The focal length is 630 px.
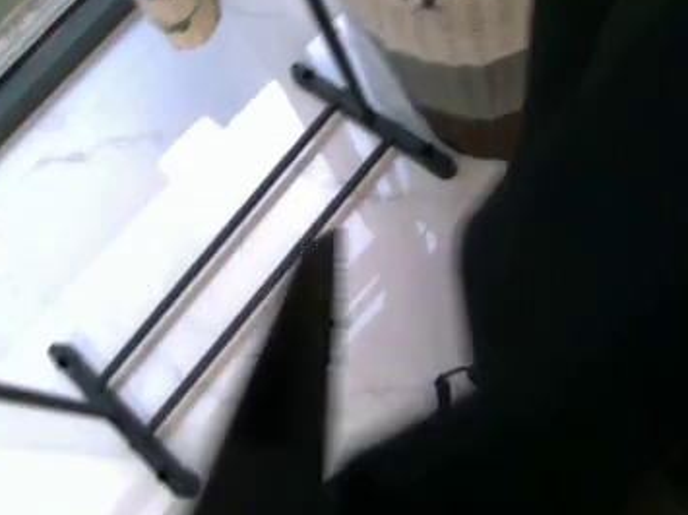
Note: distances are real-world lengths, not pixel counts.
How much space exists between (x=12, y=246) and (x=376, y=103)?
0.821 metres

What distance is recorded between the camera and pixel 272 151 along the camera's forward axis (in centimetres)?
125.1

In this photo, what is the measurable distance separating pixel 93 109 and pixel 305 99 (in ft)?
1.638

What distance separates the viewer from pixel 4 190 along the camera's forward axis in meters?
1.392

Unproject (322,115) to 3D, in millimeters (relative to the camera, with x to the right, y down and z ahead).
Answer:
(-44, -274, 1229)

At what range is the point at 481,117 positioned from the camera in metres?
0.982

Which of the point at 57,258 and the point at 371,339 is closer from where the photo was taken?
the point at 371,339

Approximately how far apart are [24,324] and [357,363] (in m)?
0.694

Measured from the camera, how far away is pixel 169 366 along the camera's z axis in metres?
1.150

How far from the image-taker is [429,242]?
1110 millimetres

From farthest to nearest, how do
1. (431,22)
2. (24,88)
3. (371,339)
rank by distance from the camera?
(24,88) → (371,339) → (431,22)

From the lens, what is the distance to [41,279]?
1284 mm

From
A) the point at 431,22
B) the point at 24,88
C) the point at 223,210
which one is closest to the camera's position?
the point at 431,22

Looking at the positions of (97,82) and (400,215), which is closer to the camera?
(400,215)

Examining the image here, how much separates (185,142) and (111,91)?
9.94 inches

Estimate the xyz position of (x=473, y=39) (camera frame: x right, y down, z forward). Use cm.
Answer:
(16.1, -27.1, 79.1)

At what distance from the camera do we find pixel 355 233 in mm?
1147

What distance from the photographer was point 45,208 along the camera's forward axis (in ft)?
4.419

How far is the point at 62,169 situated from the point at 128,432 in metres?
0.623

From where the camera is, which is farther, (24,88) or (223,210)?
(24,88)

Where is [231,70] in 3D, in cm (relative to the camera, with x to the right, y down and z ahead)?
(-24.2, -39.6, 134.9)

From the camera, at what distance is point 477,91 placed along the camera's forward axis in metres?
0.908

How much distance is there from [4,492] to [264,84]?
36.52 inches
